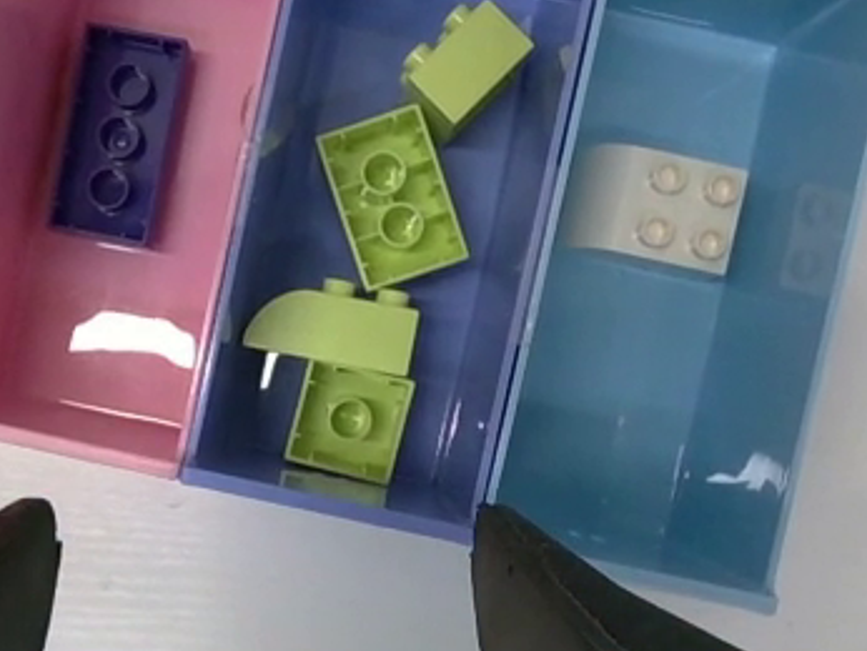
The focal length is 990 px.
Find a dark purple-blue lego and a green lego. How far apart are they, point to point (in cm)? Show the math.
Dark purple-blue lego: at (134, 71), depth ≈ 29.8 cm
Green lego: at (384, 171), depth ≈ 29.5 cm
Gap in the image plane ≈ 8.2 cm
Depth gap = 29.8 − 29.5 = 0.3 cm
Distance = √(gap in the image plane² + depth gap²) = √(8.2² + 0.3²) = 8.2 cm
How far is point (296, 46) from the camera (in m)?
0.262
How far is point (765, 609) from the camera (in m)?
0.236
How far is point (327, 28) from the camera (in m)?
0.302
